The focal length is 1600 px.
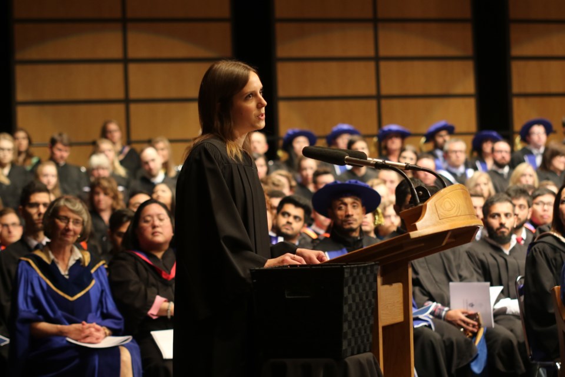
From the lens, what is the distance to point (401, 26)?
2497 cm

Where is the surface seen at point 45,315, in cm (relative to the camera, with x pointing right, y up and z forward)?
(-155, -83, 1044)

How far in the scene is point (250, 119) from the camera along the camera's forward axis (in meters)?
5.90

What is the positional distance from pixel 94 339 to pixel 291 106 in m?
14.2

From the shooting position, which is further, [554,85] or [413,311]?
[554,85]

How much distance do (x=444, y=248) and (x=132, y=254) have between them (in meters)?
5.50

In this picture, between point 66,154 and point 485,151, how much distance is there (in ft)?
17.6

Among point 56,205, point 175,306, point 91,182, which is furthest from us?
point 91,182

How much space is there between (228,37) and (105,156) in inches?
260

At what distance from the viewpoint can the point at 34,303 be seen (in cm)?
1046

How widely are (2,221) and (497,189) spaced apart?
6873 millimetres

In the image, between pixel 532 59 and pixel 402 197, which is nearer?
pixel 402 197

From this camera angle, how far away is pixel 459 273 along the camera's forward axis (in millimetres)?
13047

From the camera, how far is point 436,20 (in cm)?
2511

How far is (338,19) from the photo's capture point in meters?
24.6

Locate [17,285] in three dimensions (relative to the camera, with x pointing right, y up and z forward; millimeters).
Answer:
(-1727, -636, 10422)

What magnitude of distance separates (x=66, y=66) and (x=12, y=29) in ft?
3.32

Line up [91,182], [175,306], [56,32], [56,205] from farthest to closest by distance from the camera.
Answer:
[56,32] > [91,182] > [56,205] > [175,306]

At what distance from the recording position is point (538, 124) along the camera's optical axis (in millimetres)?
21078

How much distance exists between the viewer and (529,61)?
25266 mm

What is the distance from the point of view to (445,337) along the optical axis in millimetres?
11359

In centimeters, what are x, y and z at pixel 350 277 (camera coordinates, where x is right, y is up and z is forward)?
(22, -29, 513)

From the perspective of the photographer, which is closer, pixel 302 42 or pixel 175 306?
pixel 175 306
